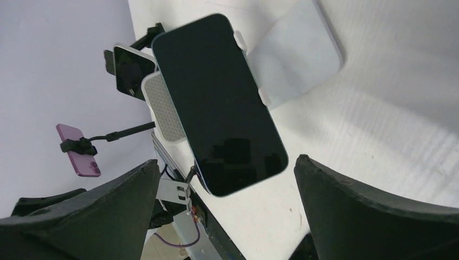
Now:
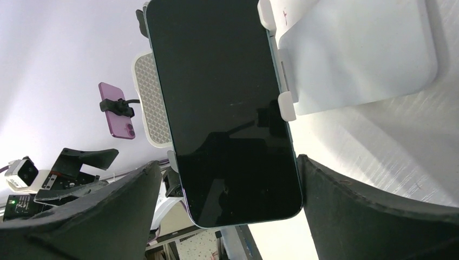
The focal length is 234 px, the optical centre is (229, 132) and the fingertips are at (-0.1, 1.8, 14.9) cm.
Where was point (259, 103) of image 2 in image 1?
[246, 97]
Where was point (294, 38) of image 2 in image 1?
[255, 57]
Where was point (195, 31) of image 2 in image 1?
[192, 56]
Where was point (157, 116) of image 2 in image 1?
[169, 121]
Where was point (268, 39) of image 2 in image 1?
[243, 55]
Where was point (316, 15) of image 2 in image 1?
[268, 41]
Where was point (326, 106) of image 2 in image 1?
[287, 98]
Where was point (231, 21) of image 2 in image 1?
[219, 46]
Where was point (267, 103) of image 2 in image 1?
[251, 97]
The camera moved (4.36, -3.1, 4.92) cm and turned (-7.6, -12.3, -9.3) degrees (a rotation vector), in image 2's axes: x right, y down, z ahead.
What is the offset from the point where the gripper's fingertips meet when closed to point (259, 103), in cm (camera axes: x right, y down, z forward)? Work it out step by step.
In image 1: (246, 97)
Lens distortion: small
With the camera's turn undone = (246, 97) rotated by (7.6, 12.3, 9.3) degrees = (308, 70)
Disparity in x = 308 − 259 = 49 px
Pixels from centre = 308 − 229 = 79 px
Depth = (focal length × move right − pixels from centre × move ahead) / disparity = (234 × 4.36 − 79 × 4.92) / 49 = (1020.24 − 388.68) / 49 = 631.56 / 49 = 12.9 cm
Right of the camera = (x − centre x) × depth / focal length = (259 − 229) × 12.9 / 234 = 1.7 cm
Down from the camera = (y − centre y) × depth / focal length = (103 − 132) × 12.9 / 234 = -1.6 cm
From the fingertips = (right, down, depth) − fingertips = (1.7, -1.6, 12.9) − (-0.1, 1.8, 14.9) = (1.8, -3.4, -2.0) cm
Would closing now pinch that exact spot? no
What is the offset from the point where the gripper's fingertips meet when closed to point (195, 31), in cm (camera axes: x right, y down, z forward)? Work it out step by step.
In image 1: (192, 56)
Lens distortion: small
With the camera's turn undone = (192, 56) rotated by (7.6, 12.3, 9.3) degrees = (258, 19)
Disparity in x = 258 − 195 = 63 px
Pixels from centre = 258 − 229 = 29 px
Depth = (focal length × move right − pixels from centre × move ahead) / disparity = (234 × 4.36 − 29 × 4.92) / 63 = (1020.24 − 142.68) / 63 = 877.56 / 63 = 13.9 cm
Right of the camera = (x − centre x) × depth / focal length = (195 − 229) × 13.9 / 234 = -2.0 cm
Down from the camera = (y − centre y) × depth / focal length = (31 − 132) × 13.9 / 234 = -6.0 cm
From the fingertips = (right, down, depth) − fingertips = (-2.0, -6.0, 13.9) − (-0.1, 1.8, 14.9) = (-1.9, -7.8, -1.0) cm
Would closing now pinch that exact spot? no
